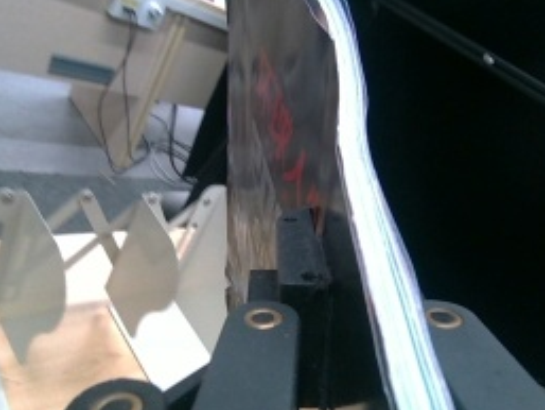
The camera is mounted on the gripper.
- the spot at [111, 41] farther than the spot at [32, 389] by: 1.18 m
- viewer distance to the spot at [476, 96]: 1.26 m
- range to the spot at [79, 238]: 0.58 m
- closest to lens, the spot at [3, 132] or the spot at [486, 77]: The spot at [486, 77]
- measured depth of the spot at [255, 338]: 0.07 m
